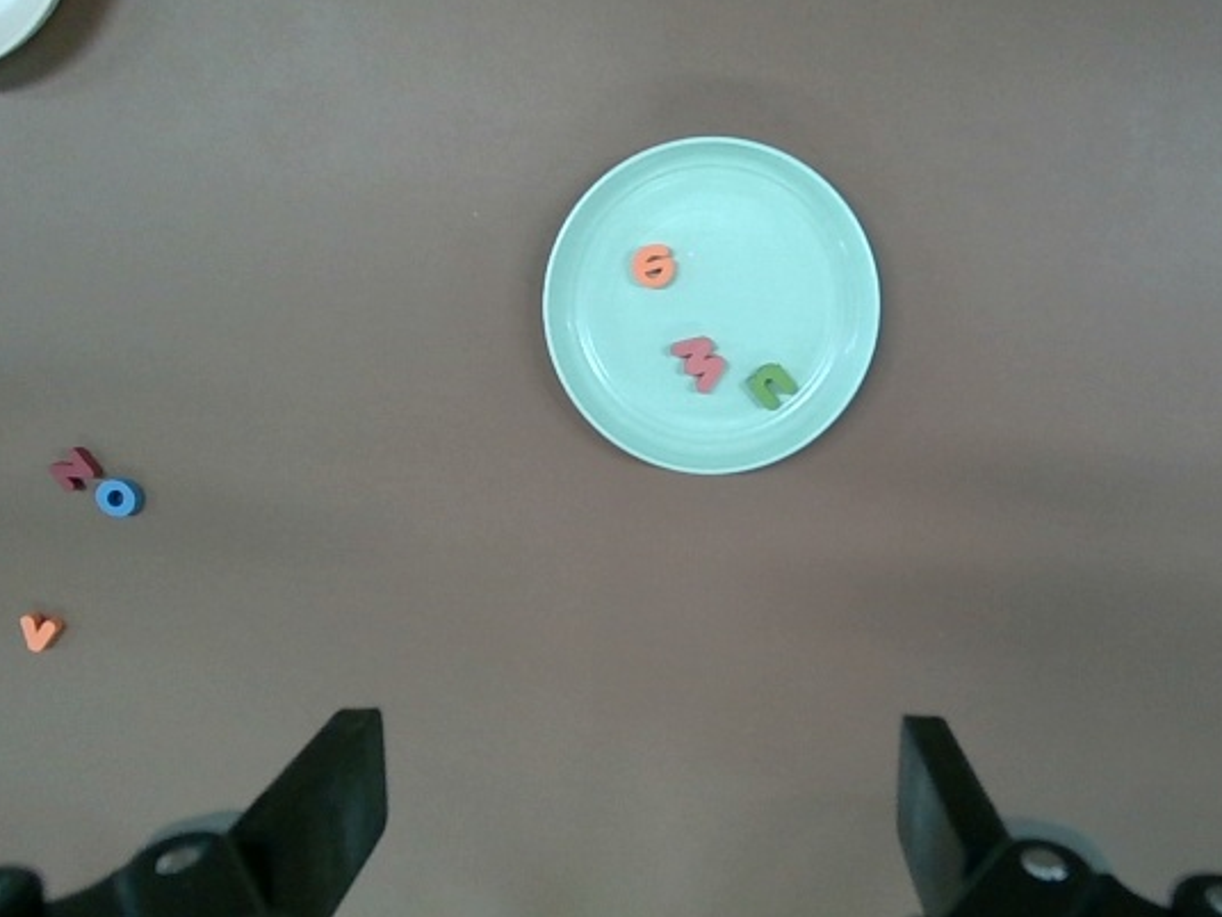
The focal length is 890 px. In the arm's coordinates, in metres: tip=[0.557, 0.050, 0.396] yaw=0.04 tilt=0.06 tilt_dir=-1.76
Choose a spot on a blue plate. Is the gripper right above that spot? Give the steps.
Blue plate: at (776, 279)
Spot straight below the gripper: (692, 403)
Error right in the picture ≈ 0.053 m
Error up in the picture ≈ 0.075 m
Picture right, in the arm's axes = (cos(yaw), sin(yaw)) = (cos(0.04), sin(0.04)) = (0.999, 0.040)
Picture up, in the arm's axes = (-sin(yaw), cos(yaw)) = (-0.040, 0.999)
Move = error right × picture right + error up × picture up = 0.053 × (0.999, 0.040) + 0.075 × (-0.040, 0.999) = (0.050, 0.077) m
Target = tip + move = (0.557, 0.050) + (0.050, 0.077) = (0.607, 0.127) m
Distance to move = √(0.050² + 0.077²) = 0.092 m
Lined up (within 0.02 m)? 0.092 ≥ 0.02, so no
